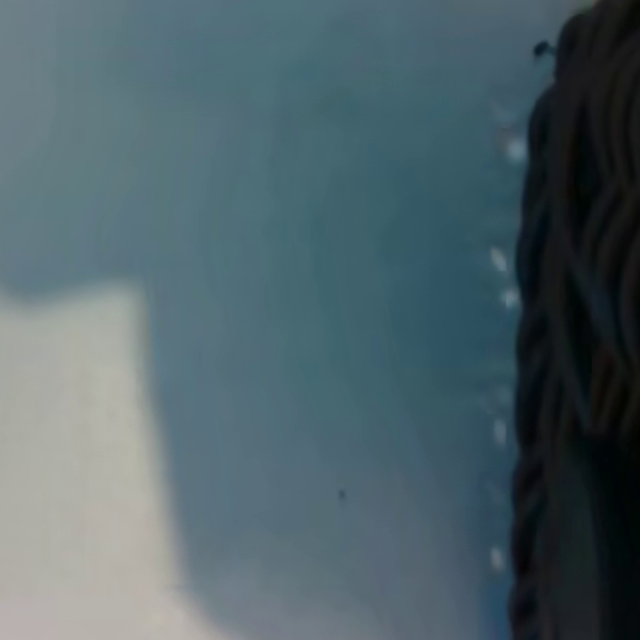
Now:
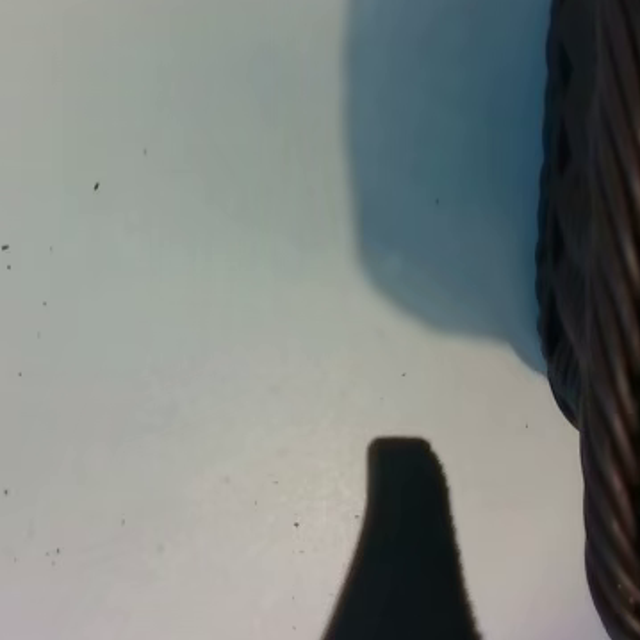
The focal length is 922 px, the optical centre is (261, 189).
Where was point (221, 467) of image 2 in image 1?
out of view
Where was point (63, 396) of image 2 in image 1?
out of view
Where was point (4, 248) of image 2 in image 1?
out of view
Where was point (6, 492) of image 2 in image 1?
out of view
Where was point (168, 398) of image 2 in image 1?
out of view
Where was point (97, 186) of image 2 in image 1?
out of view
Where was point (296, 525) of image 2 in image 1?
out of view
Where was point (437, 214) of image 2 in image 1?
out of view
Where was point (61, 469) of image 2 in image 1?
out of view
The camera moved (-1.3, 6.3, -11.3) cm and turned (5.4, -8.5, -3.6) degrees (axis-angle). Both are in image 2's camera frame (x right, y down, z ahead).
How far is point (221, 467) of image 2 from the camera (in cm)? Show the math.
In image 1: out of view, so can't triangulate
Estimated depth ≈ 17.0 cm
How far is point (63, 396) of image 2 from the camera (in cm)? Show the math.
In image 1: out of view, so can't triangulate
Estimated depth ≈ 16.4 cm
